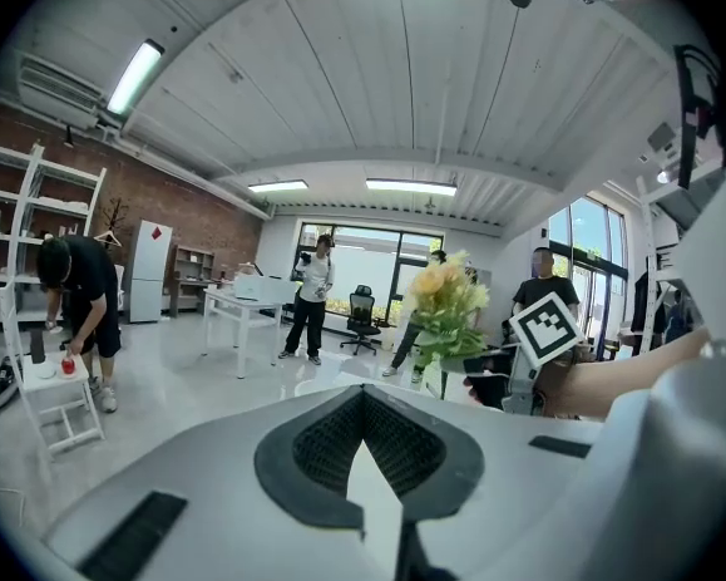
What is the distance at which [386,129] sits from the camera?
5.600 feet

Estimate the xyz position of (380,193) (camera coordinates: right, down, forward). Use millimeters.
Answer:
(322, -1751, 3216)

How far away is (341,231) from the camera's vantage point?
14.442 ft

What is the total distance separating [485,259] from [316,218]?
389.6 centimetres

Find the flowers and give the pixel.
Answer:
(445, 296)

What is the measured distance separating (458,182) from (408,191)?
861 millimetres

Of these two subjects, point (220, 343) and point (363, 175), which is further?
point (363, 175)

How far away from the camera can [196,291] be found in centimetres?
300.0

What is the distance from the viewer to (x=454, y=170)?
6.138ft

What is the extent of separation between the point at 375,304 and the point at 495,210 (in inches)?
117.49

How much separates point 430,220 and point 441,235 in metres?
0.435

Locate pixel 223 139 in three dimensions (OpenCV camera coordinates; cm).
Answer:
(-195.4, -215.9, 189.2)

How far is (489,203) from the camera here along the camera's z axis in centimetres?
266.8

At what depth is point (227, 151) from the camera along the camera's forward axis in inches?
85.08

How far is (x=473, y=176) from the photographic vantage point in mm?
2136

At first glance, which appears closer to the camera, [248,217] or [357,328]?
[357,328]

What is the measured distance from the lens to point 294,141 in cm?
203.1

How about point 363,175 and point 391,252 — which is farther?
point 391,252
